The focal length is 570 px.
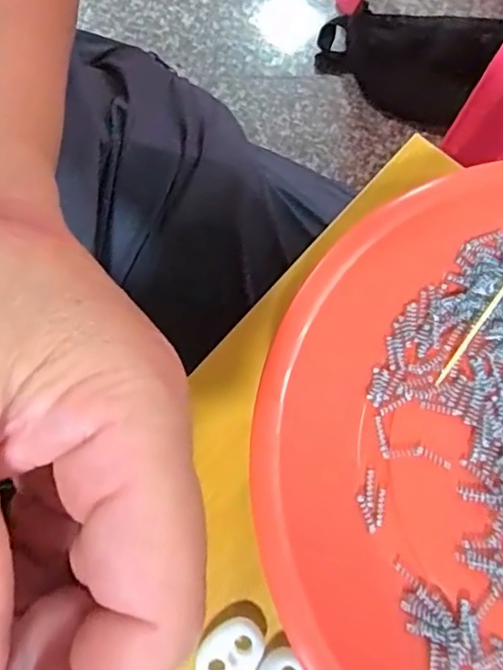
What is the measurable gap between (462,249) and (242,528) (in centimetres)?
12.1

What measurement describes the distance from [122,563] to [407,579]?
124 millimetres

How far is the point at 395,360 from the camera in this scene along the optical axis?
0.204 m

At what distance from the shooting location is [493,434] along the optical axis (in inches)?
7.82

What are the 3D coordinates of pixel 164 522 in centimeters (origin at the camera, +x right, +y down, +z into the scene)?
(-1.5, 3.1, 10.1)

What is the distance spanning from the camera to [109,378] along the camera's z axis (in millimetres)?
104

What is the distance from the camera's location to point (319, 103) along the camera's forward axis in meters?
0.822

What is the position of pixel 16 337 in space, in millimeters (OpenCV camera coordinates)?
(-43, 0, 102)

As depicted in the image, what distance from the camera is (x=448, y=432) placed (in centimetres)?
20.1

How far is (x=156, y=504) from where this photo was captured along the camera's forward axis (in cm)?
10.1

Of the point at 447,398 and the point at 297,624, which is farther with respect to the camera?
the point at 447,398

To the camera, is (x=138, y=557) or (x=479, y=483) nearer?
(x=138, y=557)

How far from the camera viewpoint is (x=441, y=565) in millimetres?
196

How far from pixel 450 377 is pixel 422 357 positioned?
1.1 centimetres

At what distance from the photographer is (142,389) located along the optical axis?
10.7cm

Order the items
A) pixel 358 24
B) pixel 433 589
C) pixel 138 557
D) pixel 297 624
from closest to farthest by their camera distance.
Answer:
pixel 138 557 < pixel 297 624 < pixel 433 589 < pixel 358 24

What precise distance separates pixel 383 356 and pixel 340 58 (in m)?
0.746

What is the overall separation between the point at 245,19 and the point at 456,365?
806mm

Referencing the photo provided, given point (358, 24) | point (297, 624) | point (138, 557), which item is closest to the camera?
point (138, 557)

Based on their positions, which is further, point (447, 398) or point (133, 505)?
point (447, 398)

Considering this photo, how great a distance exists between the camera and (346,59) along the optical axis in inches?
32.08

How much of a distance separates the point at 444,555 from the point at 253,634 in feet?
0.212

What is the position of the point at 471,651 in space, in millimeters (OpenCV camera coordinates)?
(65, 93, 189)
